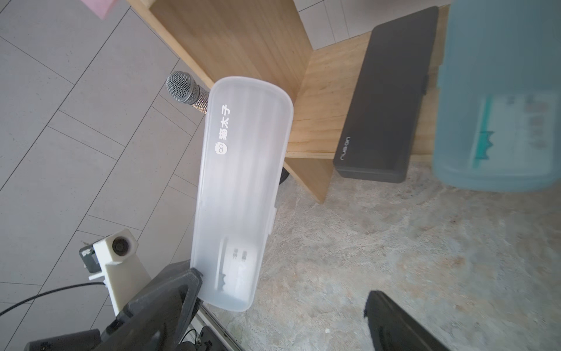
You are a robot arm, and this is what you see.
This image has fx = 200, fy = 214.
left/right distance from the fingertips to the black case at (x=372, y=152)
right 10.1 cm

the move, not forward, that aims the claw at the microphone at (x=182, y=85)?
left 16.1 cm and up 8.0 cm

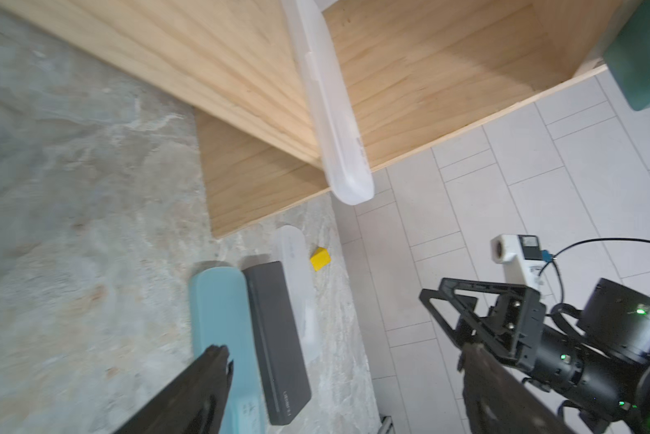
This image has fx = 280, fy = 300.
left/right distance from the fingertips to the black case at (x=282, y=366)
left 8.9 cm

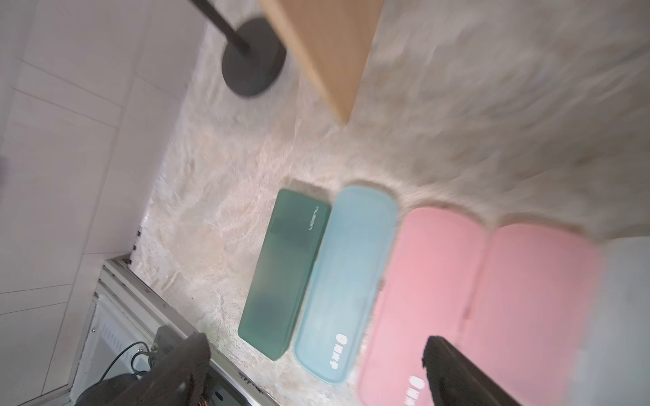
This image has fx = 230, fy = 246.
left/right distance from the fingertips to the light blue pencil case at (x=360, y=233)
right 5.3 cm

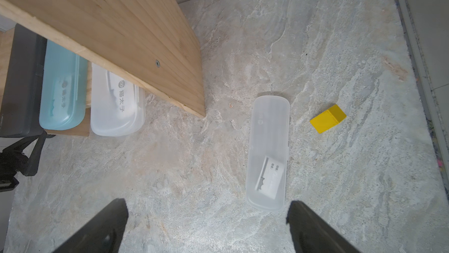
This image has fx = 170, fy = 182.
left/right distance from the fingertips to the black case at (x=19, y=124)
left 29.4 cm

